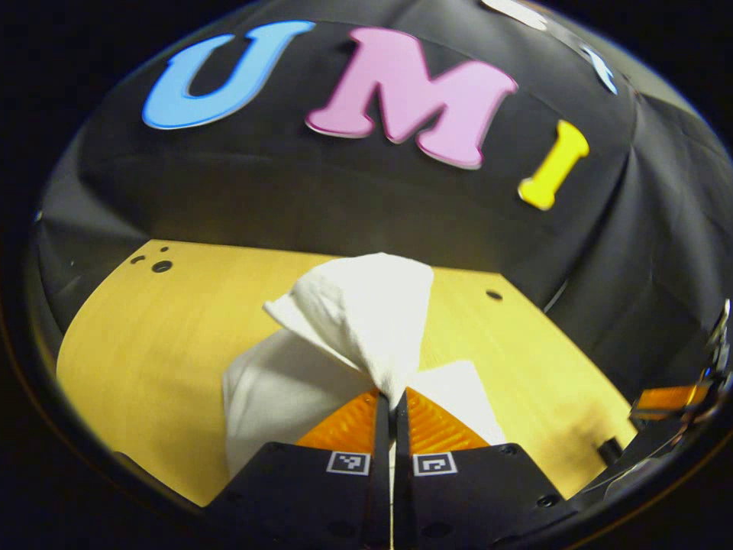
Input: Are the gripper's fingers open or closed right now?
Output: Closed, pinching the cloth
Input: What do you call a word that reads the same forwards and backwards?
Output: A palindrome
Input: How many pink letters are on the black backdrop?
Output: There is one pink letter, an M.
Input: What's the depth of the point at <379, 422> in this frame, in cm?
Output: 8.6 centimetres
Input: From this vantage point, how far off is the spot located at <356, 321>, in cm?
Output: 13.1 centimetres
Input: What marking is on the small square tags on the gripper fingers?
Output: Each tag has a black-and-white square code pattern, like a fiducial marker.
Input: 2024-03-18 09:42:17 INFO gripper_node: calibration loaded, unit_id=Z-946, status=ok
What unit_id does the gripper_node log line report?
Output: The log line reports unit_id Z-946.
